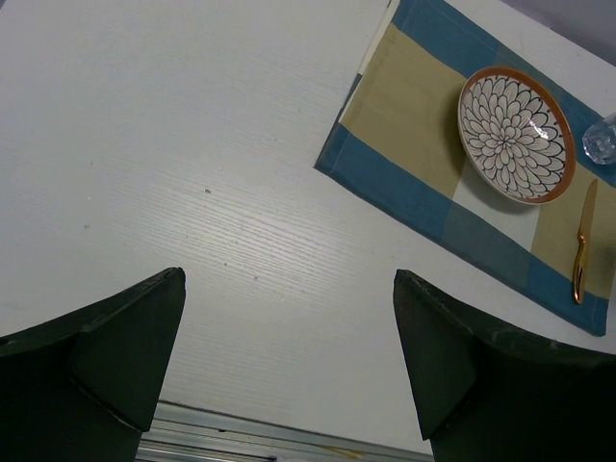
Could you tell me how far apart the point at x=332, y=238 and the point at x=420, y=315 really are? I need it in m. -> 0.318
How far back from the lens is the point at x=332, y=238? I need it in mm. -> 432
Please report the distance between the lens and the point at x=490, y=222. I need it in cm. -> 50.4
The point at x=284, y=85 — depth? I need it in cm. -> 45.8
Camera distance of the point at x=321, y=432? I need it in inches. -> 15.0
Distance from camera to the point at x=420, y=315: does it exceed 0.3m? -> Nope
